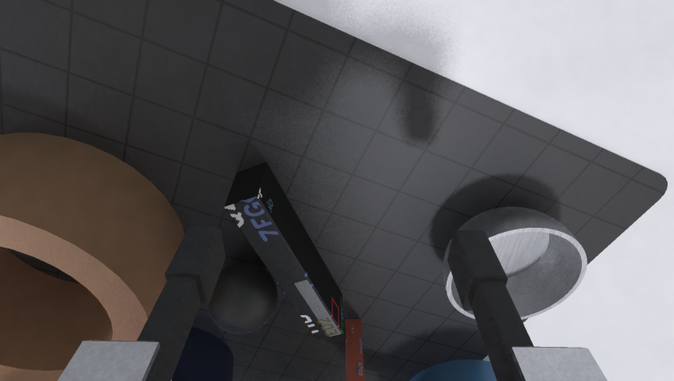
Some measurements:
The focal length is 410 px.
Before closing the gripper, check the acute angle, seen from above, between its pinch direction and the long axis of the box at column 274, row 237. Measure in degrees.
68°
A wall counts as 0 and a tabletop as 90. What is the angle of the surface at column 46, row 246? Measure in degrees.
90°
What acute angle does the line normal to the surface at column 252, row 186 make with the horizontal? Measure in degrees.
0°
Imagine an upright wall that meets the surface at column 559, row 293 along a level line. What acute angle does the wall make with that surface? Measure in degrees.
3°
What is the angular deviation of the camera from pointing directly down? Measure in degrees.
35°
